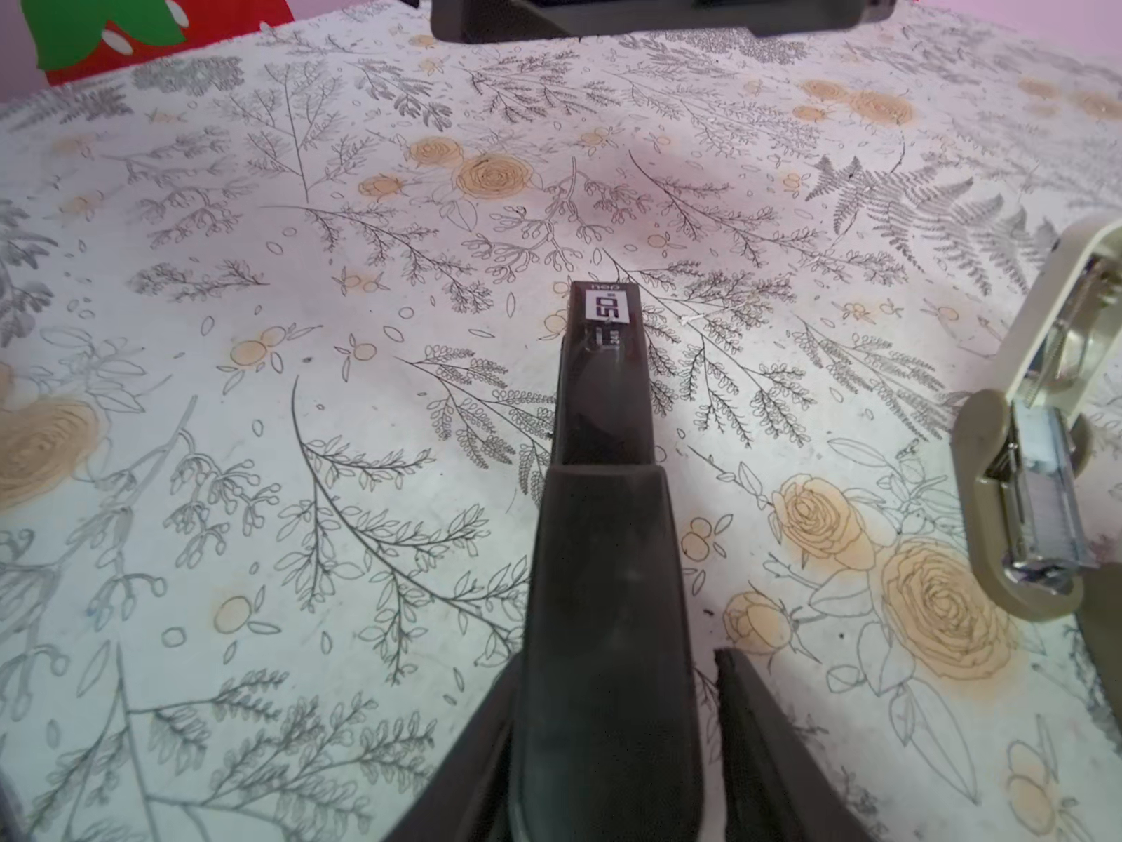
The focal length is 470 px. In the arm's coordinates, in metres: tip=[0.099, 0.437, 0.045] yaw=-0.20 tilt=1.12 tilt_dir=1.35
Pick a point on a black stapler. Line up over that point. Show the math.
Black stapler: at (562, 758)
Spot straight below the gripper: (617, 705)
Offset right in the image ≈ -0.008 m
Offset up in the image ≈ -0.014 m
Image right, in the arm's axes = (cos(yaw), sin(yaw)) = (cos(-0.20), sin(-0.20)) = (0.980, -0.199)
Image up, in the arm's axes = (-sin(yaw), cos(yaw)) = (0.199, 0.980)
Move = offset right * image right + offset up * image up = -0.008 * (0.980, -0.199) + (-0.014) * (0.199, 0.980) = (-0.011, -0.012) m
Target = tip + move = (0.099, 0.437) + (-0.011, -0.012) = (0.088, 0.425) m
Length of the move = sqrt((-0.011)^2 + (-0.012)^2) = 0.016 m
Already lined up (within 0.02 m)? 0.016 < 0.02, so yes
